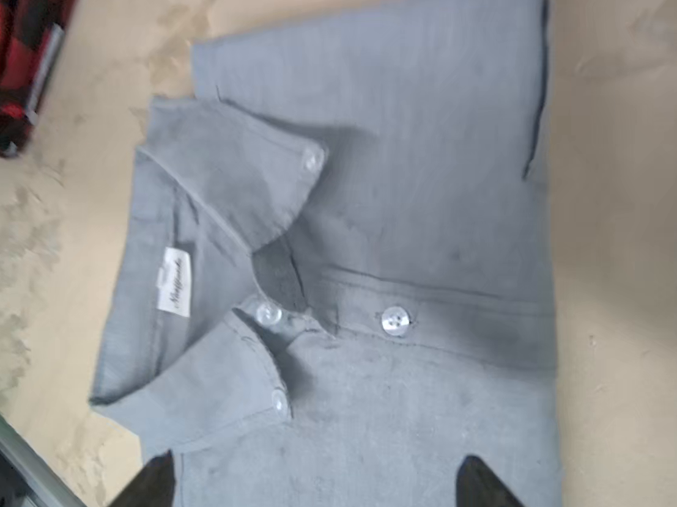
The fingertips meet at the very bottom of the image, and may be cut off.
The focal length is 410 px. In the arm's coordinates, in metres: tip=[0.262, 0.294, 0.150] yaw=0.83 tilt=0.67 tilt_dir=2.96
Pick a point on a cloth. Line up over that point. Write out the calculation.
Cloth: at (344, 184)
Spot straight below the gripper: (392, 394)
Error right in the picture ≈ -0.018 m
Error up in the picture ≈ 0.086 m
Picture right, in the arm's axes = (cos(yaw), sin(yaw)) = (cos(0.83), sin(0.83)) = (0.675, 0.738)
Picture up, in the arm's axes = (-sin(yaw), cos(yaw)) = (-0.738, 0.675)
Move = error right × picture right + error up × picture up = -0.018 × (0.675, 0.738) + 0.086 × (-0.738, 0.675) = (-0.076, 0.045) m
Goal = tip + move = (0.262, 0.294) + (-0.076, 0.045) = (0.186, 0.339) m
Length of the move = √((-0.076)² + 0.045²) = 0.088 m
Lined up before moving (within 0.02 m)? 0.088 ≥ 0.02, so no
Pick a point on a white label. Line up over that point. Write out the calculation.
White label: at (177, 260)
Spot straight below the gripper: (392, 394)
Error right in the picture ≈ -0.111 m
Error up in the picture ≈ 0.057 m
Picture right, in the arm's axes = (cos(yaw), sin(yaw)) = (cos(0.83), sin(0.83)) = (0.675, 0.738)
Picture up, in the arm's axes = (-sin(yaw), cos(yaw)) = (-0.738, 0.675)
Move = error right × picture right + error up × picture up = -0.111 × (0.675, 0.738) + 0.057 × (-0.738, 0.675) = (-0.117, -0.043) m
Goal = tip + move = (0.262, 0.294) + (-0.117, -0.043) = (0.145, 0.251) m
Length of the move = √((-0.117)² + (-0.043)²) = 0.125 m
Lined up before moving (within 0.02 m)? 0.125 ≥ 0.02, so no
